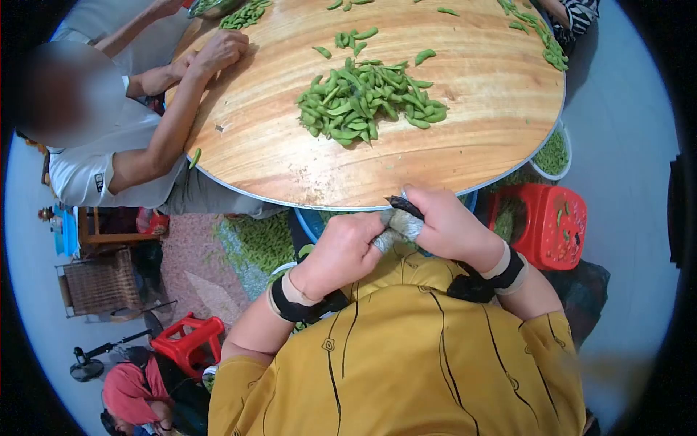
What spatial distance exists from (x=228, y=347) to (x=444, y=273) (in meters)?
0.353

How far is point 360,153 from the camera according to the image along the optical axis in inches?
12.78

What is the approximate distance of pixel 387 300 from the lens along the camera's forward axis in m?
0.253

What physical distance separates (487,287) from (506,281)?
26 mm

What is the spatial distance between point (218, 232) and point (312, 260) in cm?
126.1

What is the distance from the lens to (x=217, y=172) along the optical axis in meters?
0.368

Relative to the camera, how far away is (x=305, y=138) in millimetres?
341

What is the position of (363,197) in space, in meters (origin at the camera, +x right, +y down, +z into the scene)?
(0.026, -0.021, 0.324)

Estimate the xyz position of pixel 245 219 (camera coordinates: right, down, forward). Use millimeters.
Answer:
(-580, 47, 1203)

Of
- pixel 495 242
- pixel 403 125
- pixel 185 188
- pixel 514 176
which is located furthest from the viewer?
pixel 514 176

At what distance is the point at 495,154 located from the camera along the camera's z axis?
29.2 cm

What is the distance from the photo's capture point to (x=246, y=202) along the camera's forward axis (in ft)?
1.985

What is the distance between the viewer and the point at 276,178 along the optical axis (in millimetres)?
345

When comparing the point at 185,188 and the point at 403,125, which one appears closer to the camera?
the point at 403,125

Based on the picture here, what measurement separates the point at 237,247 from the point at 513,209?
1.613 meters

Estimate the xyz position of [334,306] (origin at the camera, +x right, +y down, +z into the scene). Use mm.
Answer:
(-14, 124, 277)

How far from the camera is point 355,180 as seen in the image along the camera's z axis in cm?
32.5

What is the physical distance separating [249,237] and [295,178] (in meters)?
0.984

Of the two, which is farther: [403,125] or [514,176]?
[514,176]

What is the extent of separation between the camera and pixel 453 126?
30.4cm

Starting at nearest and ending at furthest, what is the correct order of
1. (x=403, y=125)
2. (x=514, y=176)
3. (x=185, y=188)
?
(x=403, y=125), (x=185, y=188), (x=514, y=176)

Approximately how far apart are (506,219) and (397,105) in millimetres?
1053
